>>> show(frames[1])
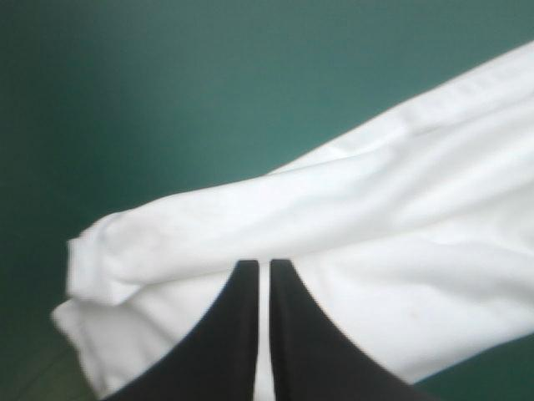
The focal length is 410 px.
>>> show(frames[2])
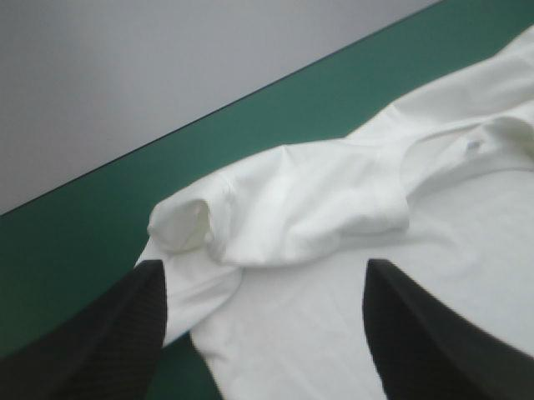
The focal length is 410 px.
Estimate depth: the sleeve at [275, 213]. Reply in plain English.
The sleeve at [275, 213] has a depth from the camera of 13.7 inches.
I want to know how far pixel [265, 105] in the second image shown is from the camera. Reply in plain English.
The estimated depth of pixel [265, 105] in the second image shown from the camera is 17.0 inches.
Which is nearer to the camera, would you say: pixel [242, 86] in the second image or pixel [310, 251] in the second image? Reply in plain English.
Of pixel [310, 251] in the second image and pixel [242, 86] in the second image, the one nearer the lens is pixel [310, 251] in the second image.
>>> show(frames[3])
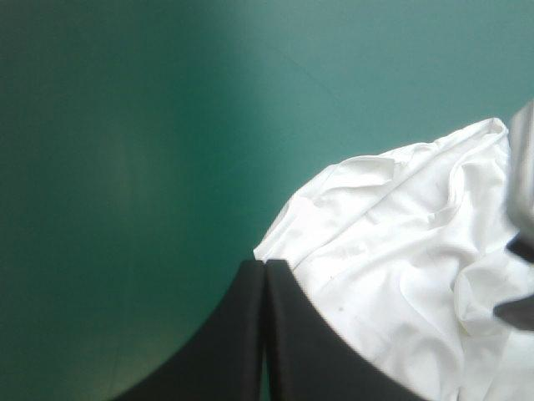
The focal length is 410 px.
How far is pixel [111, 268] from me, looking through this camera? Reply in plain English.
The z-distance from the camera to pixel [111, 268] is 15.9 inches.
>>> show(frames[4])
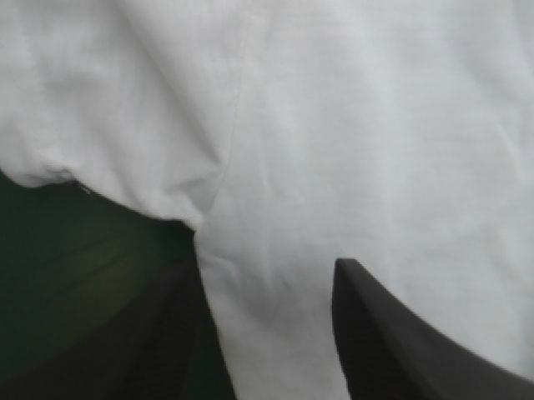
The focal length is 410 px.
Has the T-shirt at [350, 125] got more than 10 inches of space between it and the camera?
nope
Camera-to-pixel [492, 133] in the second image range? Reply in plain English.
Measured from the camera, pixel [492, 133] in the second image is 15.1 inches away.
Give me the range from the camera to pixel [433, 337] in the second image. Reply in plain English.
From the look of it, pixel [433, 337] in the second image is 3.0 inches from the camera.
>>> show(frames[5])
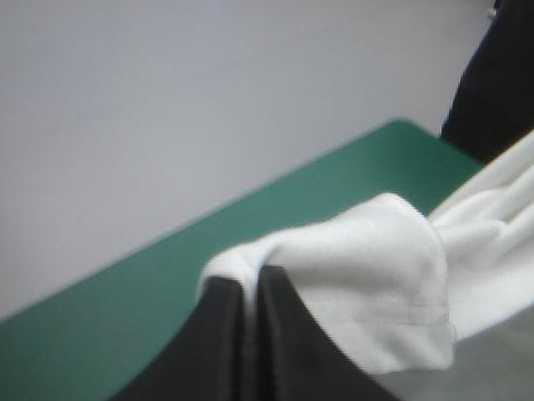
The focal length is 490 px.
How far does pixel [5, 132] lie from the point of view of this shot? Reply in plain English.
From where the picture was taken, pixel [5, 132] is about 81.8 inches away.
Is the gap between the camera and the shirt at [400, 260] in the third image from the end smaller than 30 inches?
yep
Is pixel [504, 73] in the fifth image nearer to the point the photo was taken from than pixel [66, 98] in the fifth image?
yep
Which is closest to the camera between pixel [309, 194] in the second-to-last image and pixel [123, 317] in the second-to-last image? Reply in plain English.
Comparing pixel [309, 194] in the second-to-last image and pixel [123, 317] in the second-to-last image, the smaller distance from the camera belongs to pixel [123, 317] in the second-to-last image.
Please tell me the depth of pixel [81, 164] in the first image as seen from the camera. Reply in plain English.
In camera coordinates, pixel [81, 164] in the first image has a depth of 9.9 inches.
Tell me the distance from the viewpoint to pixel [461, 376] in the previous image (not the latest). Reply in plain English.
Looking through the camera, pixel [461, 376] in the previous image (not the latest) is about 2.5 inches away.
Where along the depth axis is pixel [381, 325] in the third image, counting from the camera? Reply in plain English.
The distance between the camera and pixel [381, 325] in the third image comes out to 13.9 inches.
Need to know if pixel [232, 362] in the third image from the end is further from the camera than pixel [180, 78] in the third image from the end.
nope
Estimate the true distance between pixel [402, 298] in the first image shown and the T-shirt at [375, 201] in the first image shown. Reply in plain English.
A string stretched from pixel [402, 298] in the first image shown to the T-shirt at [375, 201] in the first image shown would measure 2.5 inches.
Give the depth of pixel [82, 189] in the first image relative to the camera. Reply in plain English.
Seen from the camera, pixel [82, 189] in the first image lies at a depth of 9.8 inches.
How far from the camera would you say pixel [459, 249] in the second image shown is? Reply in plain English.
In camera coordinates, pixel [459, 249] in the second image shown has a depth of 13.8 inches.
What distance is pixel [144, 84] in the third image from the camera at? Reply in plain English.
The depth of pixel [144, 84] in the third image is 19.1 inches.
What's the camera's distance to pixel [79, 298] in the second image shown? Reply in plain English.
Relative to the camera, pixel [79, 298] in the second image shown sits at a depth of 13.8 inches.
